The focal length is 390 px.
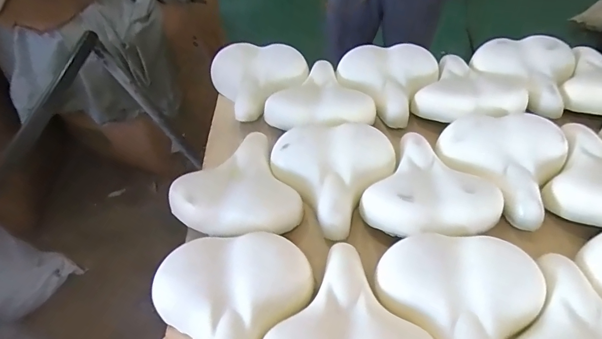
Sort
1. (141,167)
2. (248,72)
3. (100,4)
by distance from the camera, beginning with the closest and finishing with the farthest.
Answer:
(248,72) < (100,4) < (141,167)

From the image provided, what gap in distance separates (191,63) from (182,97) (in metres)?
0.146

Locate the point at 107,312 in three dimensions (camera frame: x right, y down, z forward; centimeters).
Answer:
(-74.7, 55.1, 150.2)

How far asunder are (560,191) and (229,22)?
171.5cm

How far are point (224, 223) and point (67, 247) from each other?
122.6 centimetres

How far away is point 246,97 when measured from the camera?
916 mm

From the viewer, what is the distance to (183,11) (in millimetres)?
1433

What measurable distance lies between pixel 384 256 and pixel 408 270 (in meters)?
0.046

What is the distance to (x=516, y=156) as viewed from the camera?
0.744 m

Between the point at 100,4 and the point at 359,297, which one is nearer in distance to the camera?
the point at 359,297

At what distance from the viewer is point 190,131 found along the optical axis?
5.805ft

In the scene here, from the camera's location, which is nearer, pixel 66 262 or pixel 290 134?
pixel 290 134

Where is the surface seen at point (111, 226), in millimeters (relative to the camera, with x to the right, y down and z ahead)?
(-821, 248, 1686)

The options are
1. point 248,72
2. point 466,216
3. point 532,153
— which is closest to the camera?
point 466,216

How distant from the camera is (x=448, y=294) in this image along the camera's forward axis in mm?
570

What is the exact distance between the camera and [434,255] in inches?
23.35

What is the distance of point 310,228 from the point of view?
0.748 meters

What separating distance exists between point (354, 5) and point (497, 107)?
0.708 m

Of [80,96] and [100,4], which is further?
[80,96]

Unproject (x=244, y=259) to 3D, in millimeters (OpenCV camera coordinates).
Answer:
(-87, 138, 598)

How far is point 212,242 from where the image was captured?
62.0 cm

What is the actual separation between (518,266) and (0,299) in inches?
54.85

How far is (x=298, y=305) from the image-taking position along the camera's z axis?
1.997ft
